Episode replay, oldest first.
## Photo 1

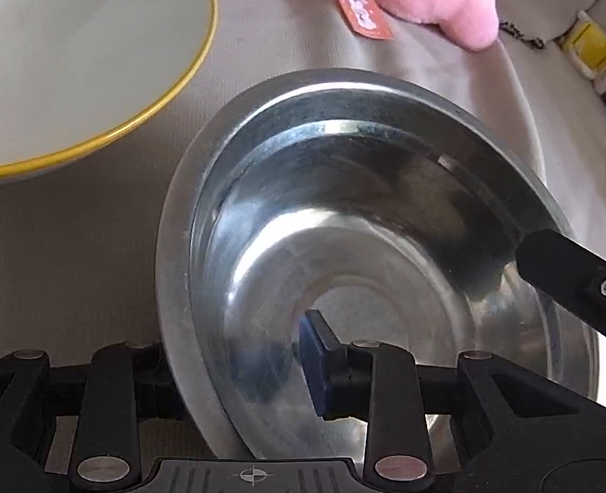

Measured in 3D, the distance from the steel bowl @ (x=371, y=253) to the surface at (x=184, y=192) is 4 in.
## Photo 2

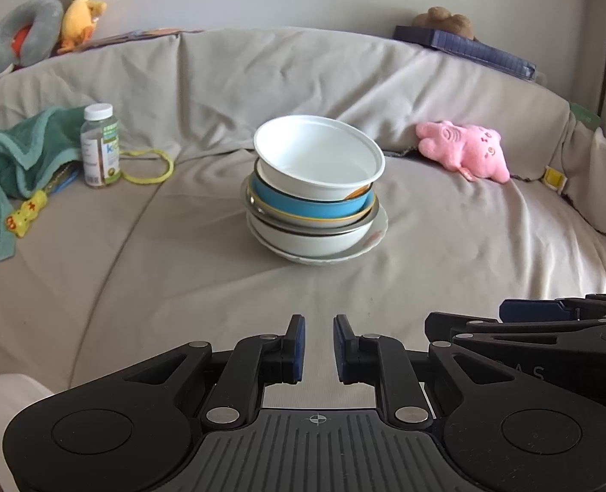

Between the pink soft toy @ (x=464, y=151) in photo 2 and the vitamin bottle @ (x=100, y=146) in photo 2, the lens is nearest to the vitamin bottle.
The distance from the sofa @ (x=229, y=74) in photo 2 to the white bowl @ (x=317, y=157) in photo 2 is 15 in.
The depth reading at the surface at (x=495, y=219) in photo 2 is 20 in.
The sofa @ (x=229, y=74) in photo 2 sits 24 in from the camera.
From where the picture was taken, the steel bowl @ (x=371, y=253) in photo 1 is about 7 in away.
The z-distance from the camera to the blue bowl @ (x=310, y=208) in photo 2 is 13 in.
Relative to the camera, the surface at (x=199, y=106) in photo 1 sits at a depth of 8 in.
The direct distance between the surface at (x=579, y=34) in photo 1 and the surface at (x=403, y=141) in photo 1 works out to 19 in.
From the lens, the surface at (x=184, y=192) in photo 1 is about 5 in away.
